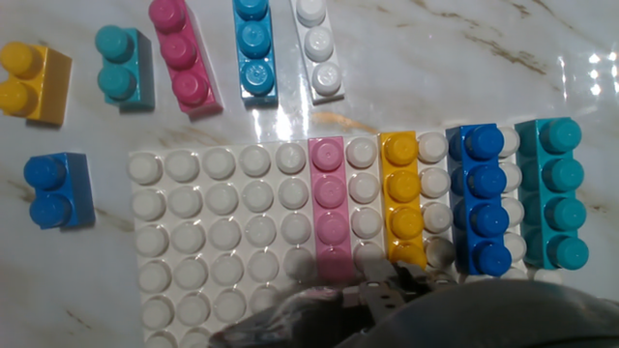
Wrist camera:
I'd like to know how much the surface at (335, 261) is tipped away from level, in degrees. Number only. 6
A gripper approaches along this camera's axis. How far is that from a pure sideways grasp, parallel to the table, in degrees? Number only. 88
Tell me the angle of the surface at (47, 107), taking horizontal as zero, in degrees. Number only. 84
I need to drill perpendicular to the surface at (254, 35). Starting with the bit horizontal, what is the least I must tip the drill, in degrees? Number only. 80
